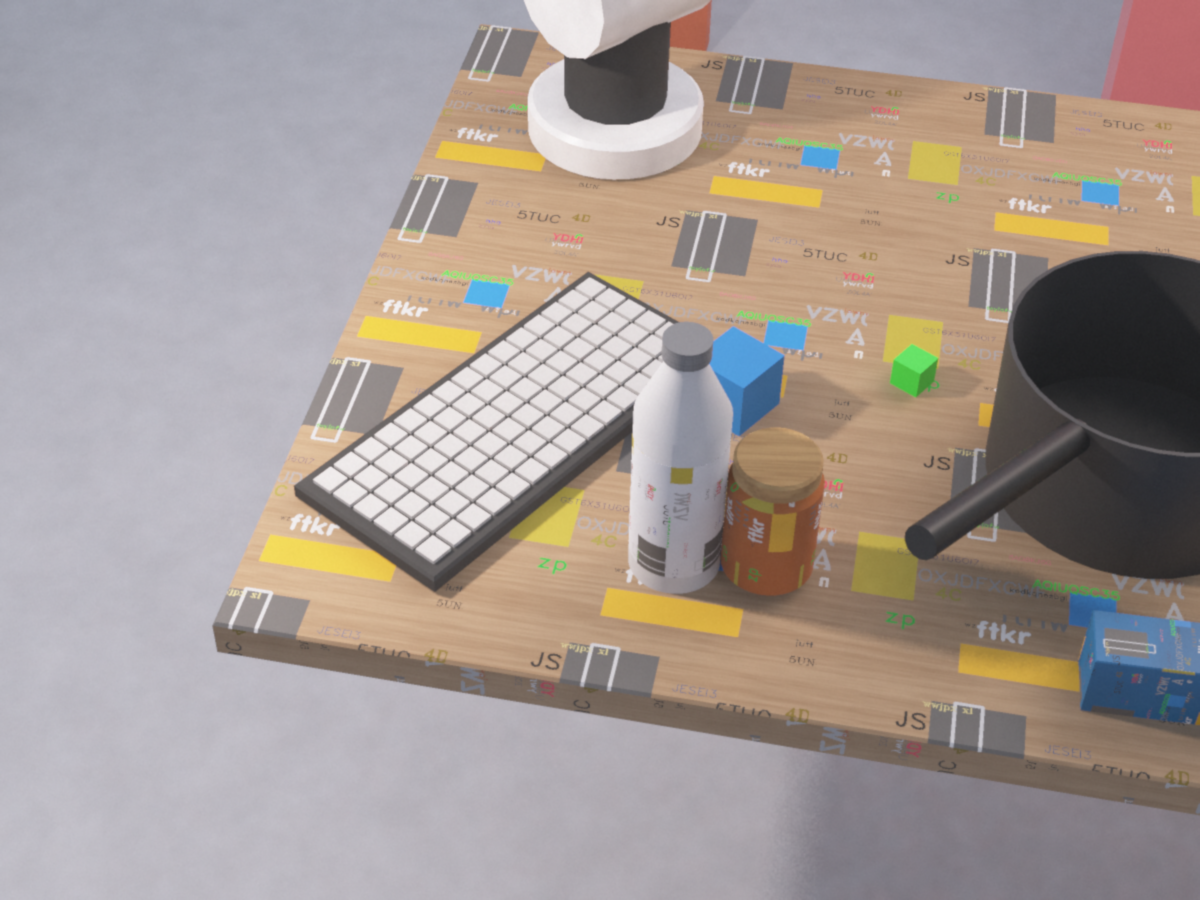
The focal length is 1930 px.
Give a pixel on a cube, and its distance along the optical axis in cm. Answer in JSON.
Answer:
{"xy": [913, 370], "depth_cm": 136.1}

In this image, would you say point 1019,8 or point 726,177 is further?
point 1019,8

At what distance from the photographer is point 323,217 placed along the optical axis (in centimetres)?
254.2

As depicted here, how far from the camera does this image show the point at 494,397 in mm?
1345

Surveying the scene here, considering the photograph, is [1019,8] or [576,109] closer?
[576,109]

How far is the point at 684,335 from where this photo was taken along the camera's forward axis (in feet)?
3.701

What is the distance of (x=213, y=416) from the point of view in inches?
89.30

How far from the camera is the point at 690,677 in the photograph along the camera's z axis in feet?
3.905

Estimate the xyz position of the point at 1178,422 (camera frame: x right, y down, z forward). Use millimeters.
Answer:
(406, -19, 1355)

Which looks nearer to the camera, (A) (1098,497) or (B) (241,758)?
(A) (1098,497)

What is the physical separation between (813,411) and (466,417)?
0.245 metres

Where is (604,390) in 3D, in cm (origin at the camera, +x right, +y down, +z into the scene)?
(0.3, -4.2, 135.0)

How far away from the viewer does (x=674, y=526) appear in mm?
1195

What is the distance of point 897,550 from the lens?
1.269 metres

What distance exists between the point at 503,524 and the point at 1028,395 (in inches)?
13.67

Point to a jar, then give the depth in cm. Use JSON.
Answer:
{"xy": [772, 511], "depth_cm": 117.9}

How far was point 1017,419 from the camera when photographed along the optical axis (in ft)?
4.082

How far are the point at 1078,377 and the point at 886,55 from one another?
154.8 cm

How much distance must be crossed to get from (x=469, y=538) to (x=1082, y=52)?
1.901m
